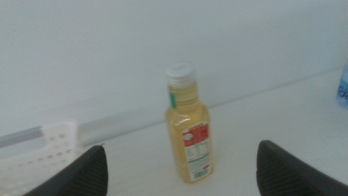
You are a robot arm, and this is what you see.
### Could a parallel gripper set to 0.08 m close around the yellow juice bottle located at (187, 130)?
Yes

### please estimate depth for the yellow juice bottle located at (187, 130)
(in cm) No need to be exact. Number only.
33

